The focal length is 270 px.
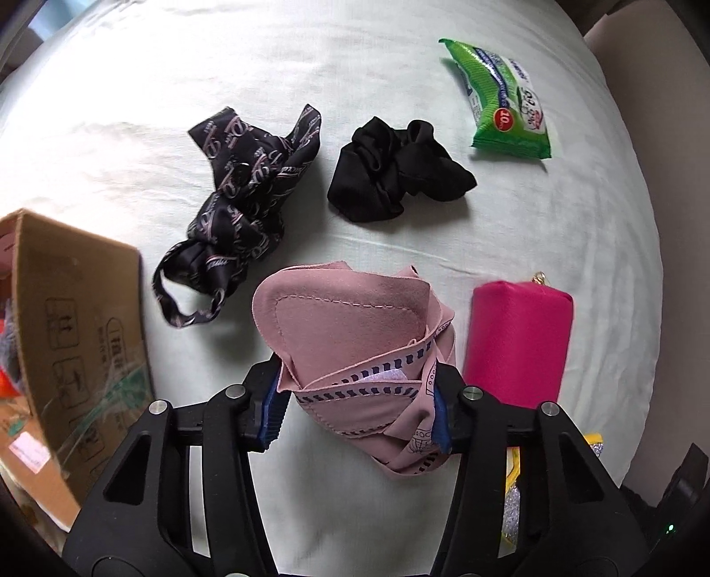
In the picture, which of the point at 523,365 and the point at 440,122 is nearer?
the point at 523,365

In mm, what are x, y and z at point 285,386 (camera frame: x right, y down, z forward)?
(-25, 39, 92)

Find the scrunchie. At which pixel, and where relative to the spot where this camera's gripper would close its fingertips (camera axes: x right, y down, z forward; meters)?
[395, 178], offset (0.025, -0.094, 0.020)

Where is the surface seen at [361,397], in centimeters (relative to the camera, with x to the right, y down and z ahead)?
(0.3, 4.3, 9.4)

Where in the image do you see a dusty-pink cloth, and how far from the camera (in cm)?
[351,337], 9.7 cm

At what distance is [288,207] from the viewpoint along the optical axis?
6.08 inches

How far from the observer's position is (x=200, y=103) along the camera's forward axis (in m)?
0.152

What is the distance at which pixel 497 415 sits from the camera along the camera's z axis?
0.065 meters

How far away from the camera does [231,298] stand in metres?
0.146

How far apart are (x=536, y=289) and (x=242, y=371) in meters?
0.181

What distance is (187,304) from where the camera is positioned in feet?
0.461

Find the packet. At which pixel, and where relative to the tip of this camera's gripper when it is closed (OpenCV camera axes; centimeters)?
[506,102], offset (11.7, -16.9, 2.0)

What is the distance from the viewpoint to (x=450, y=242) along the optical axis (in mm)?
164

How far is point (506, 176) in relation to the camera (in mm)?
173

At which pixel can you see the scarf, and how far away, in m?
(242,195), 0.105 m

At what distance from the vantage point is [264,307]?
96 millimetres

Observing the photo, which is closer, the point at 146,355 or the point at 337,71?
the point at 146,355

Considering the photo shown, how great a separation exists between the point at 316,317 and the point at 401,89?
0.181m

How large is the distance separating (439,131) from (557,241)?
0.417 feet

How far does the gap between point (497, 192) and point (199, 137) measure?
18.7 centimetres

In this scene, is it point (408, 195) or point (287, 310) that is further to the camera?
point (408, 195)
